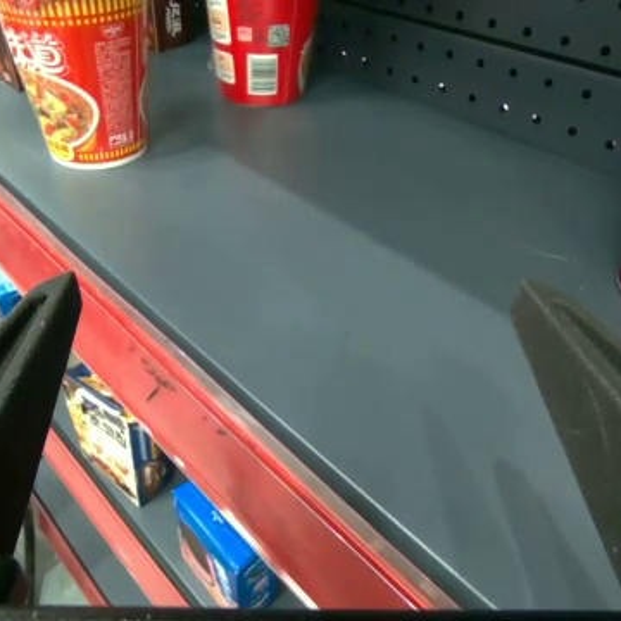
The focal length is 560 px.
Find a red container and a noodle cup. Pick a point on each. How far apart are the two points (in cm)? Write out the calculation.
Red container: pixel (259, 28), depth: about 38.9 cm
Noodle cup: pixel (76, 42), depth: about 30.1 cm
Gap across the image: about 11.1 cm
Depth gap = 38.9 - 30.1 = 8.8 cm
Straight-line distance = sqrt(gap across the image^2 + depth gap^2) = sqrt(11.1^2 + 8.8^2) = 14.2 cm
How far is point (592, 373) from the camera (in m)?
0.09
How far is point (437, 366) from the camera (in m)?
0.26
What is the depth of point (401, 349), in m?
0.27
